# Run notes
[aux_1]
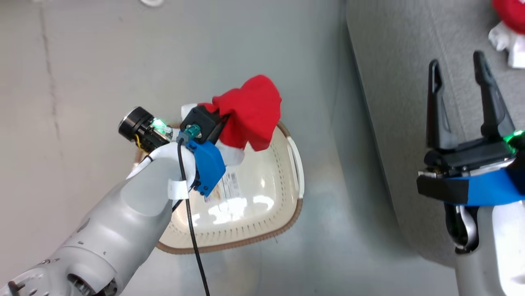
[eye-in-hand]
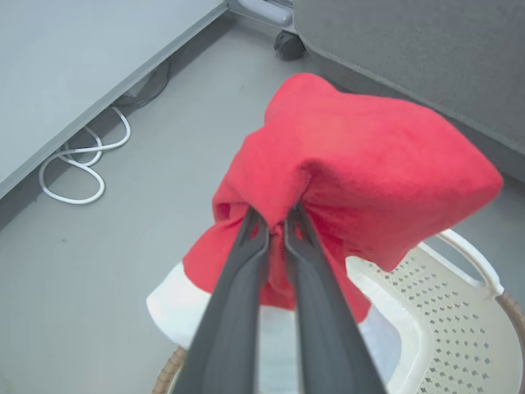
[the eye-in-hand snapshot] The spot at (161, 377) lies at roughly 23 cm from the camera.
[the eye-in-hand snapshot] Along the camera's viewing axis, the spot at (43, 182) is 54 cm out.
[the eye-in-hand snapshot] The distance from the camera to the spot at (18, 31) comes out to 36 cm.
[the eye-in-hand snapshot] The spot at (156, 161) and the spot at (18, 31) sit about 25 cm from each other.
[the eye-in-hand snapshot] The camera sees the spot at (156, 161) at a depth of 52 cm.
